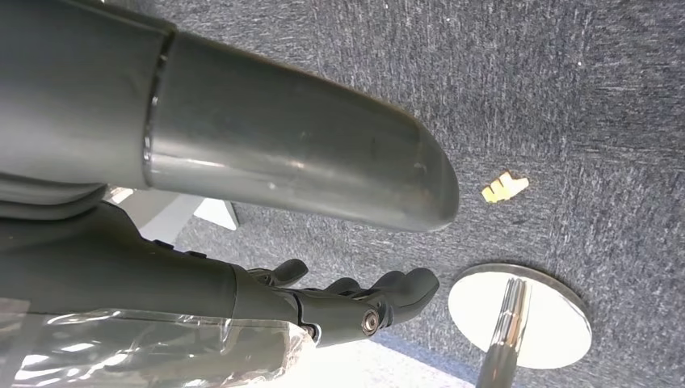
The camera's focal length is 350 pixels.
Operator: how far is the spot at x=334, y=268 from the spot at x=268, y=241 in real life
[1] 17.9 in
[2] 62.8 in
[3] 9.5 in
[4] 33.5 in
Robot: 3
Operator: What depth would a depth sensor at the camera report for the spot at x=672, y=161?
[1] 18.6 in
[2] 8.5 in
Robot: 1
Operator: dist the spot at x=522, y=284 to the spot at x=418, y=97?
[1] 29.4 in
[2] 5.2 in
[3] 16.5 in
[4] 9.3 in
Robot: 3
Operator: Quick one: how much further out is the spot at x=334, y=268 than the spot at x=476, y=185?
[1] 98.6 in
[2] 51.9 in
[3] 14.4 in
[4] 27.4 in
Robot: 3
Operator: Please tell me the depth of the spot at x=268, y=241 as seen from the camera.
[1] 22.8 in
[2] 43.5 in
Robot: 2
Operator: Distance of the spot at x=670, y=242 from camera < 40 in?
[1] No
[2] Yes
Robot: 2
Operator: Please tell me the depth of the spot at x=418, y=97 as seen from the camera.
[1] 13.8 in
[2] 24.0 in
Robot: 2
